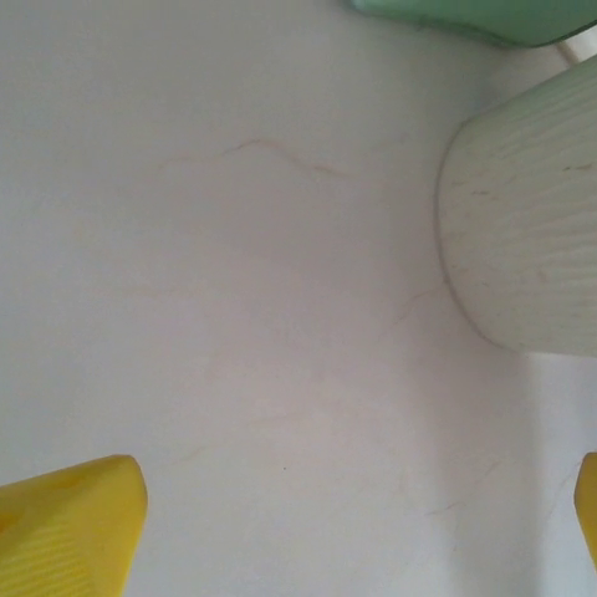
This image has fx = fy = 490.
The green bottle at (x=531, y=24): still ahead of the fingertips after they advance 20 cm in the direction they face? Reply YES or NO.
YES
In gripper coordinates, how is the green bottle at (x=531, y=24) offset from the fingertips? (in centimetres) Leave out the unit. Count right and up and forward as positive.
+14.5, +10.2, +39.2
